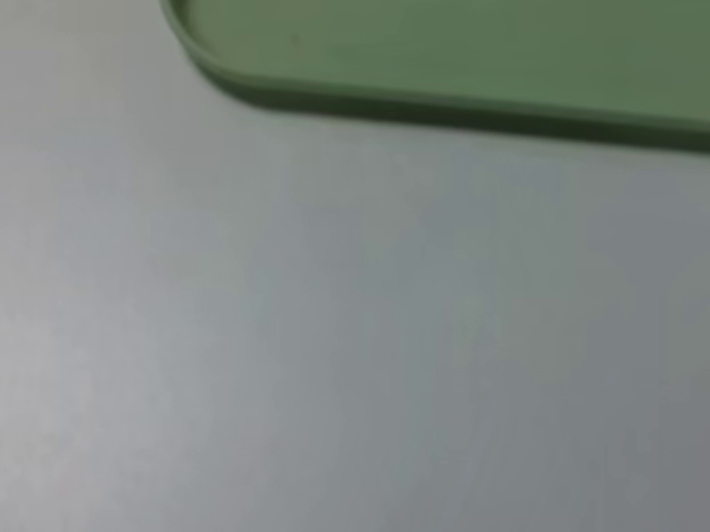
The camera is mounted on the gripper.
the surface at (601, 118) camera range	37cm
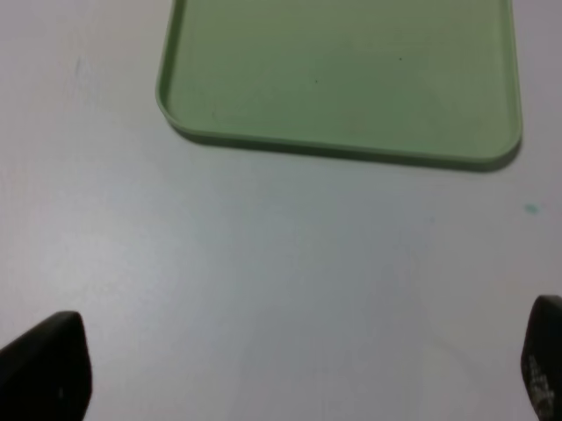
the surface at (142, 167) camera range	37cm
